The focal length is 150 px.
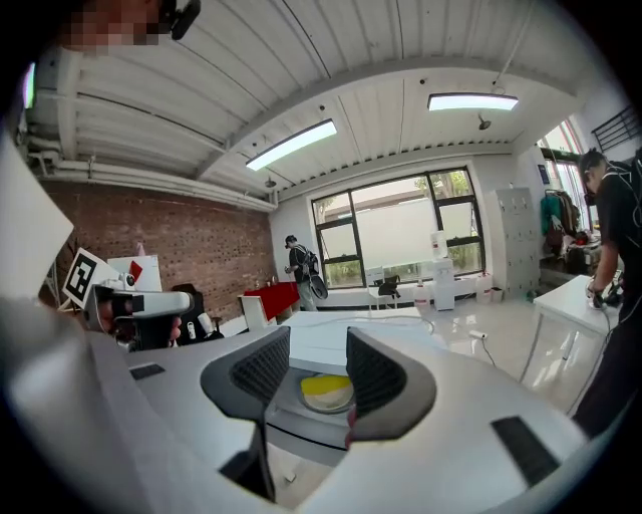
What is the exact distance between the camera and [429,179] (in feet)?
8.32

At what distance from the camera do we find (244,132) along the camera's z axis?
1.40 metres

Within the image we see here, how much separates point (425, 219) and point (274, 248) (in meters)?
3.56

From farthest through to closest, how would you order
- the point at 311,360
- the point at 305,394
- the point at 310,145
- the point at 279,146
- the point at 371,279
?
the point at 371,279, the point at 310,145, the point at 279,146, the point at 305,394, the point at 311,360

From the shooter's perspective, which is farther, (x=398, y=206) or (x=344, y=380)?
(x=398, y=206)

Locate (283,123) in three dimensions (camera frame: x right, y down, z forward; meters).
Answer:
(-0.470, -1.664, 1.523)

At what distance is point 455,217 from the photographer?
244.0 cm

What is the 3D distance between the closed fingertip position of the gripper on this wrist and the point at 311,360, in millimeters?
258

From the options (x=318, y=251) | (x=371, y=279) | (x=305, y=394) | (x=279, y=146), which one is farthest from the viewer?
(x=318, y=251)

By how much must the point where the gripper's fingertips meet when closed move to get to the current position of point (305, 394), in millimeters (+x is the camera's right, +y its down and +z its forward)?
(-39, 365, 257)

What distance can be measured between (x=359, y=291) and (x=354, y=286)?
1.085 feet

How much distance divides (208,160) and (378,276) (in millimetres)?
3536

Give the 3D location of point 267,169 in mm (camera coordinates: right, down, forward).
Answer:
(-984, -1602, 2487)

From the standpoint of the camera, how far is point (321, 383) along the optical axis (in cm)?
39.0

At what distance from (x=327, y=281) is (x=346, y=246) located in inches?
38.94

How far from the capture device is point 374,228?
3140mm

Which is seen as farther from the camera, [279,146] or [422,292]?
[422,292]

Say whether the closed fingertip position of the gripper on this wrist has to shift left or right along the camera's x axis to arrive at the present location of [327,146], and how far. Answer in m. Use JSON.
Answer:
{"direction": "right", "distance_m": 0.117}

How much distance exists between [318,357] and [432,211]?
11.359ft

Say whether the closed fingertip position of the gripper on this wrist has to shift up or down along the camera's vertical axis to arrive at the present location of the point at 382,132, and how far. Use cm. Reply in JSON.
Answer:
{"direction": "up", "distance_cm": 194.1}

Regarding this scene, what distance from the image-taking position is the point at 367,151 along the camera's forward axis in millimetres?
2335

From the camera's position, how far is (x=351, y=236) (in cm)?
336.0

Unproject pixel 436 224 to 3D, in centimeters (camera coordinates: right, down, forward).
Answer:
(236.4, -64.3, 260.9)

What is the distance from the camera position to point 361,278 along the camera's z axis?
3.33 meters

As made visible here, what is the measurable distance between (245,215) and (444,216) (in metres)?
4.25

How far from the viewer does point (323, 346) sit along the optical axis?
328 millimetres

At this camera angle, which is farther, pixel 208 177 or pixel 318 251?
pixel 318 251
